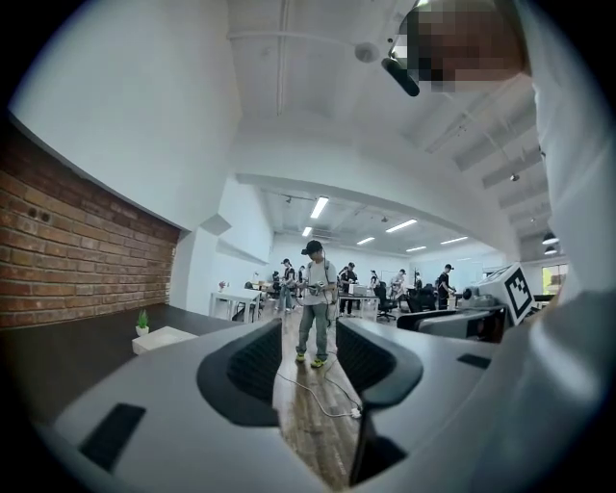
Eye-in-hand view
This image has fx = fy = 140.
The photo places the person located at (313, 302) at a depth of 1.8 m.
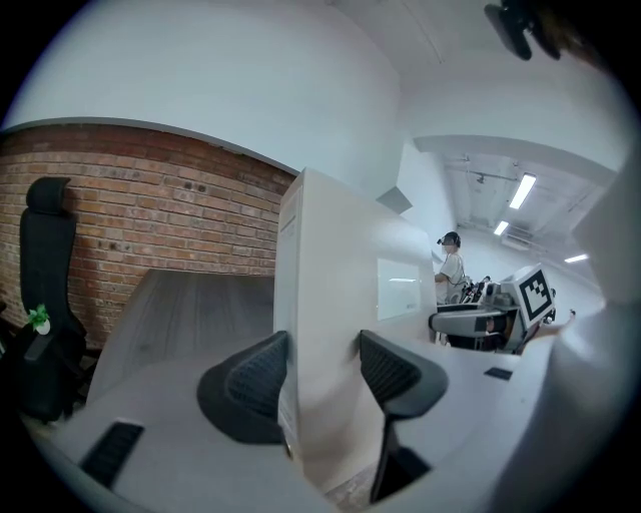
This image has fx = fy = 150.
The photo places the folder located at (335, 290) at a depth of 0.1 m.
